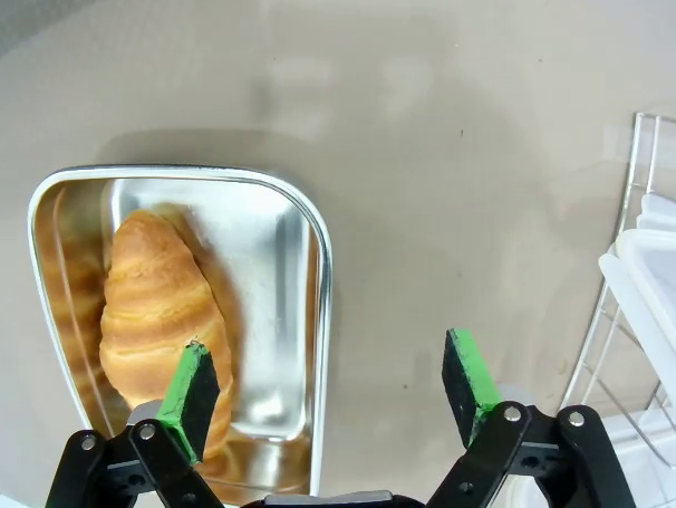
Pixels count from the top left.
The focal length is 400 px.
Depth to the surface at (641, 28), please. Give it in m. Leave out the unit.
0.141
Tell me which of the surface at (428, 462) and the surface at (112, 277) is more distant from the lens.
surface at (428, 462)
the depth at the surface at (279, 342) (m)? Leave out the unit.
0.213
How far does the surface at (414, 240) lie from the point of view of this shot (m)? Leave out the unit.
0.189
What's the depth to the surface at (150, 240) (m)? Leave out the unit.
0.167
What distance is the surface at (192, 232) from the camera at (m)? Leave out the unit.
0.191
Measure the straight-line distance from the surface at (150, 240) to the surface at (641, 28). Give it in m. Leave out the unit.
0.264
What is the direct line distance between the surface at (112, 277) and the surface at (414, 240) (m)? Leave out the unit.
0.144
